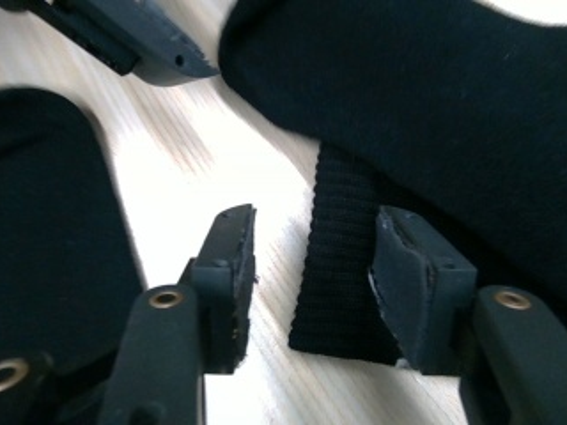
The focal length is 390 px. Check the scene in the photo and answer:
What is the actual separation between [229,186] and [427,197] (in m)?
0.06

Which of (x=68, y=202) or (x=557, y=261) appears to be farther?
(x=68, y=202)

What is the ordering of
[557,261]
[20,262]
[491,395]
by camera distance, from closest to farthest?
1. [491,395]
2. [557,261]
3. [20,262]

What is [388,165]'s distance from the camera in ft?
0.33

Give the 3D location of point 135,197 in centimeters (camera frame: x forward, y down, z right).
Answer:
(13.1, -0.5, -5.0)

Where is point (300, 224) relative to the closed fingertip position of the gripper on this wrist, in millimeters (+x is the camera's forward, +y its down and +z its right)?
(9, -3, -3)

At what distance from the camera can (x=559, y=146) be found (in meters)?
0.11

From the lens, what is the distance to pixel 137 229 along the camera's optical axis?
12.8cm

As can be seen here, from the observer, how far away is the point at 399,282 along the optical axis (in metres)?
0.08

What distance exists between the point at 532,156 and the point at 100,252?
0.13 meters

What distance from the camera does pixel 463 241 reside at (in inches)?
3.92

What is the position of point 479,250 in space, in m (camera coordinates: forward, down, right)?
(0.099, 0.010, 0.050)

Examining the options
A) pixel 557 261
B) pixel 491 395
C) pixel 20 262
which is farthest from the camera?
pixel 20 262

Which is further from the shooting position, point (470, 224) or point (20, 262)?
point (20, 262)

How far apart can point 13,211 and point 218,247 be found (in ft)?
0.33

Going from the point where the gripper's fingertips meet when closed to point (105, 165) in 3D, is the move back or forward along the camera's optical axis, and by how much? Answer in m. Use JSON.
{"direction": "forward", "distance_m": 0.021}

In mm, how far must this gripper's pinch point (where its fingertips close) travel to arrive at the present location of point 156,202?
54

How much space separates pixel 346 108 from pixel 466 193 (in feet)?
0.13

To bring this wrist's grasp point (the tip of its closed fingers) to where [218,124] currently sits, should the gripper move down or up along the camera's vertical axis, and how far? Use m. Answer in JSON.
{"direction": "up", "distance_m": 0.037}

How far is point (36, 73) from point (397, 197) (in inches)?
5.71

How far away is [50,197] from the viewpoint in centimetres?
13.1

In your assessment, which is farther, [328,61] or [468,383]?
[328,61]

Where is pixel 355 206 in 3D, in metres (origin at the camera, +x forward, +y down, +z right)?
(0.102, -0.002, 0.019)

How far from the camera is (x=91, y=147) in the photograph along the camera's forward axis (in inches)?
5.31

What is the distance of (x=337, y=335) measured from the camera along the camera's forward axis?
0.10 meters

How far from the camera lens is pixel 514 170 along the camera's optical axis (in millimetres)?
105
